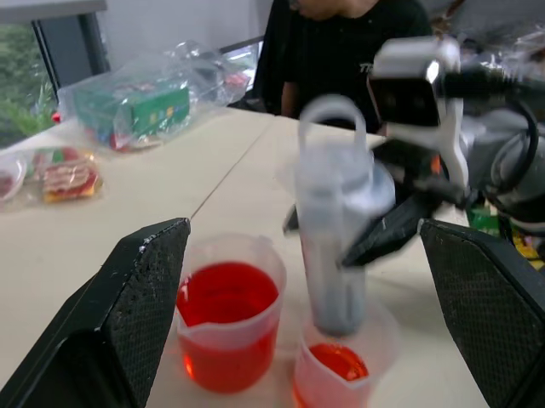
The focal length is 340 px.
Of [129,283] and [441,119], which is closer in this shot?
[129,283]

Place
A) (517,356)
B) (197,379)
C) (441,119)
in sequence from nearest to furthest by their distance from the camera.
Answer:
(517,356) → (441,119) → (197,379)

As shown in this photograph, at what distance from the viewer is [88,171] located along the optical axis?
48.0 cm

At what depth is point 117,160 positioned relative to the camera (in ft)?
1.847

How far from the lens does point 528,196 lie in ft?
0.934

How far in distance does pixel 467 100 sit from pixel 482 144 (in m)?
0.085

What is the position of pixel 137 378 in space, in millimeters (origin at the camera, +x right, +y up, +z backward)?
(-27, -35, -67)

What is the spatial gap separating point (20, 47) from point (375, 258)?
1036 mm

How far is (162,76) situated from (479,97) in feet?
1.892

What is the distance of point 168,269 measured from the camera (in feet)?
0.281

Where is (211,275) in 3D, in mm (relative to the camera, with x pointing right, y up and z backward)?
(-52, -60, -282)

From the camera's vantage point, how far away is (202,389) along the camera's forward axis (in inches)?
10.53

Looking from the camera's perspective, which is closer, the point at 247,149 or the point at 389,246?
the point at 389,246

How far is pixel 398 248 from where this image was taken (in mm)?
168

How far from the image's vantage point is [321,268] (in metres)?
0.175

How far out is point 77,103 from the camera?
57.7 cm

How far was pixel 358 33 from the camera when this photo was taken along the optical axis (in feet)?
3.131

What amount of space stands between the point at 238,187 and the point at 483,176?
33.6 cm

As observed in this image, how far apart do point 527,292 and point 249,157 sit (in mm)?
554

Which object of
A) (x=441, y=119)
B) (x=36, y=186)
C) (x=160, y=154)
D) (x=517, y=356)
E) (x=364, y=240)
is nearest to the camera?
(x=517, y=356)

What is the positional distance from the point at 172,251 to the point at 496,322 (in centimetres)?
7.6

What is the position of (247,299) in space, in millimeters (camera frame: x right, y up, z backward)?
(-22, -79, -280)
